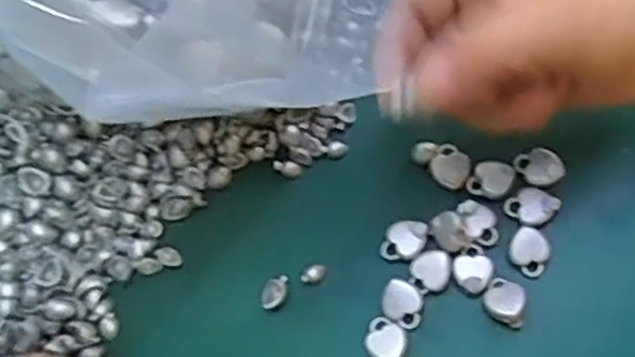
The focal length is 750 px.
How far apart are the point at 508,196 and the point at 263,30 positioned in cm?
12.1

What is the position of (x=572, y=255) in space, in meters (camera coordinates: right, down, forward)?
(0.106, 0.032, 0.298)

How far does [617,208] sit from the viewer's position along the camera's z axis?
30.4cm

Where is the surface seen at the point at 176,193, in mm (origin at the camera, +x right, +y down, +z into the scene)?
(-59, 7, 331)

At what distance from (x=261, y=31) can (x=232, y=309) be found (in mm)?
114

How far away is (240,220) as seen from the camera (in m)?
0.330

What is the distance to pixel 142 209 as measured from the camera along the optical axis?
13.16 inches

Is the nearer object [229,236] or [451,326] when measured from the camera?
[451,326]

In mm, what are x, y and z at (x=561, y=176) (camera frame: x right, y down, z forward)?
(103, -1, 305)

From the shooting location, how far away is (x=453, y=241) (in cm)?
30.1

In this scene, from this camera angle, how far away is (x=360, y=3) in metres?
0.348

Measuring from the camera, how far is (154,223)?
33.3cm

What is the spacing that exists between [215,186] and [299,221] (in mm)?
41

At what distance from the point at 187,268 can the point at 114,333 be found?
0.039m

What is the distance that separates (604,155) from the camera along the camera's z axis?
1.014ft

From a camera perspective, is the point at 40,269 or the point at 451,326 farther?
the point at 40,269

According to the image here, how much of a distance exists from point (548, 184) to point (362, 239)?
0.083 m

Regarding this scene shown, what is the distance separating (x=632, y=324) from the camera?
0.937 feet

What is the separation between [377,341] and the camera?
0.295m

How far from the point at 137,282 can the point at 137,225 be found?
2.4 cm
